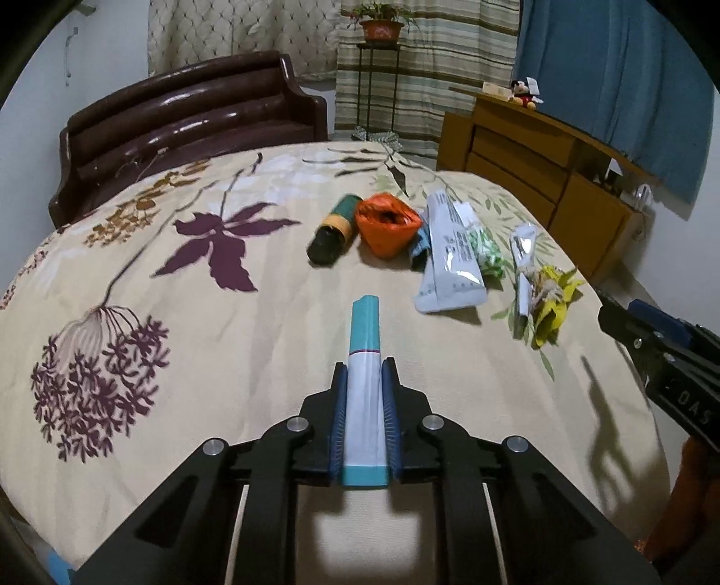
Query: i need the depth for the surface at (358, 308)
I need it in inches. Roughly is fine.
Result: approx. 5 inches
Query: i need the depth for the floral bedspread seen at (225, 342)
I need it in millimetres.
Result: approx. 140 millimetres
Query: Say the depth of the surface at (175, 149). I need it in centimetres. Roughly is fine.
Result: approx. 128 centimetres
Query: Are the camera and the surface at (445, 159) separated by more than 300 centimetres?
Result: no
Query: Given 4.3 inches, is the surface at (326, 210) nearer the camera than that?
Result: no
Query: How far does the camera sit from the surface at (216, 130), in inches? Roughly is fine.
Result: approx. 56 inches
